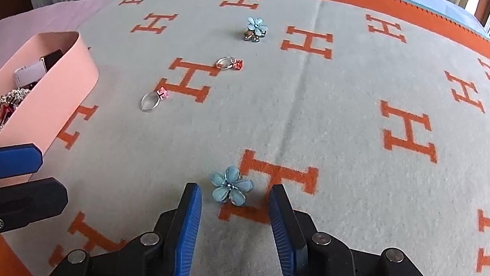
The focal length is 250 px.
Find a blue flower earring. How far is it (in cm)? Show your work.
Position in the image: (230, 189)
Opposite edges: (211, 181), (251, 189)
Apparent span = sqrt((251 - 211)^2 + (189 - 181)^2) = 41 px
True span: about 2.2 cm
Depth = focal length * true span / apparent span = 250 * 2.2 / 41 = 13.4 cm
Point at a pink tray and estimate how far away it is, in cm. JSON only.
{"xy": [53, 101], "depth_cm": 16.1}
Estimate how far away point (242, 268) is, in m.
0.110
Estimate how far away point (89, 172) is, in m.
0.149
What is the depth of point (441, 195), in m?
0.115
